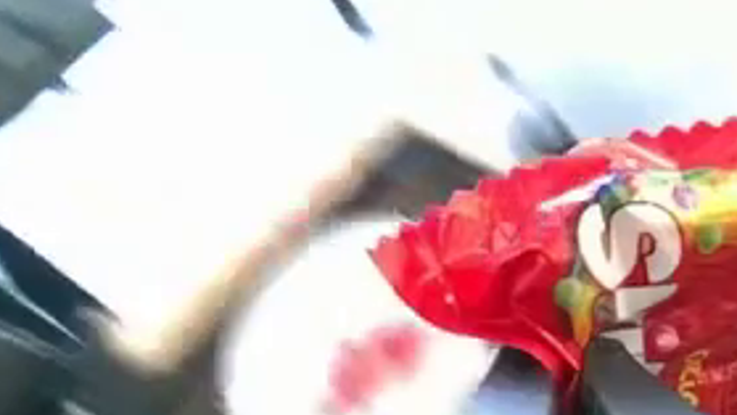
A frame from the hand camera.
Q1. What is the distance between the camera and the spot at (698,144)? I need it in m.
A1. ~0.115m

Q2. Report the depth value at the spot at (587,321). I need it in m.
A2. ~0.102m

Q3. Between the spot at (188,403) and the spot at (458,268), how far is it? I need it in m.
A3. ~0.647m

Q4. Which object has the greater depth, the spot at (188,403) or the spot at (661,371)?
A4. The spot at (188,403)

Q5. Looking at this photo, what's the depth of the spot at (627,300)? I need it in m.
A5. ~0.102m

Q6. How far into the scene is the spot at (637,35), counting from the camera? I need it in m.
A6. ~2.174m

Q7. Determine whether the spot at (458,268) is positioned at a distance of less than 0.22m from the camera.
A7. Yes

Q8. Taking depth into account, what's the distance between the spot at (587,321) and the spot at (661,371)? I need it in m.
A8. ~0.013m

